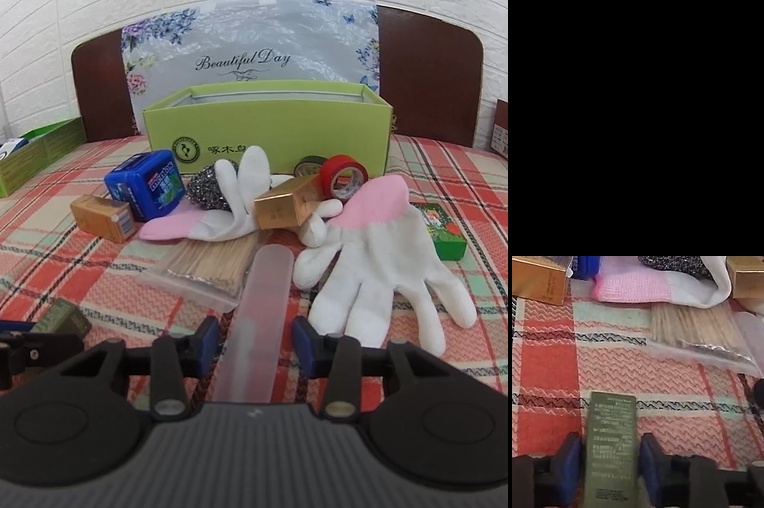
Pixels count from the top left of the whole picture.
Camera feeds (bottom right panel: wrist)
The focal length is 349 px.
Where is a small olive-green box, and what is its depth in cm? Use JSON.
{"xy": [611, 452], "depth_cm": 13.6}
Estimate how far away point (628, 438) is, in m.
0.14
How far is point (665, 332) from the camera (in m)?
0.23
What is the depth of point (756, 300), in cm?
26.4
